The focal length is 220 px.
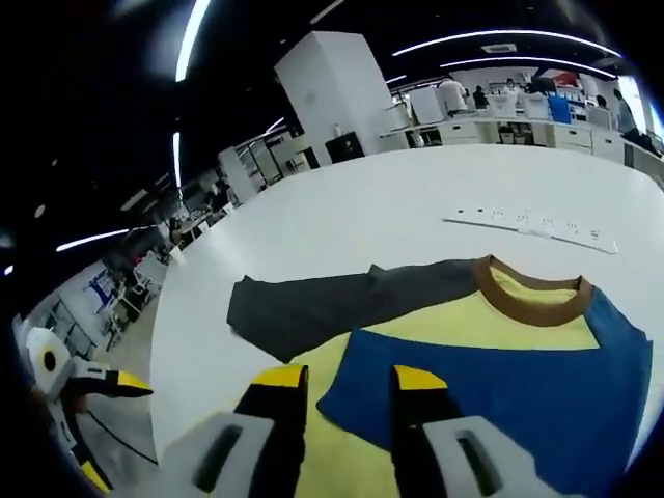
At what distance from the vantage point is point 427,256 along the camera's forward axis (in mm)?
261

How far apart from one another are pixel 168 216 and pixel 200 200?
3.173ft

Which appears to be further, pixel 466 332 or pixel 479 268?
pixel 479 268

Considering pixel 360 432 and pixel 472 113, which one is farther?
pixel 472 113

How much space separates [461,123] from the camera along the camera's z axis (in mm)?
1477

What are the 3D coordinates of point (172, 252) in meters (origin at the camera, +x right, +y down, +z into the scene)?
(-1.011, -0.075, 0.998)

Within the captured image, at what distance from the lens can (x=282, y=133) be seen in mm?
5069

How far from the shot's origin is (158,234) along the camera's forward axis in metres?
3.652

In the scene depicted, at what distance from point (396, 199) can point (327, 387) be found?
1.287 ft

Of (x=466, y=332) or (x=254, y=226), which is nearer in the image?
(x=466, y=332)

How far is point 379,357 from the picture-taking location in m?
0.175

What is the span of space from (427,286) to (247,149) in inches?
253.41

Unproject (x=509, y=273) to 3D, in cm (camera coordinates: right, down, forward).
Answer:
(17.2, 0.8, 17.9)

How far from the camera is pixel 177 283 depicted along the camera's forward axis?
63.0 cm

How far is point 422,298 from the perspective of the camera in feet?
0.689

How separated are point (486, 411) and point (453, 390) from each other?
3.1 cm

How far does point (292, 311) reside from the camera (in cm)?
27.1

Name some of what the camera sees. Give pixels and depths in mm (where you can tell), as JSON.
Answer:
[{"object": "thin white strip", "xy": [529, 228], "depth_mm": 216}, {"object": "grey sleeve", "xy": [322, 306], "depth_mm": 258}, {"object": "yellow chest", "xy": [457, 316], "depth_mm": 176}, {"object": "blue sleeve", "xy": [498, 384], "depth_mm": 111}, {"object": "brown collar", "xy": [534, 296]}]
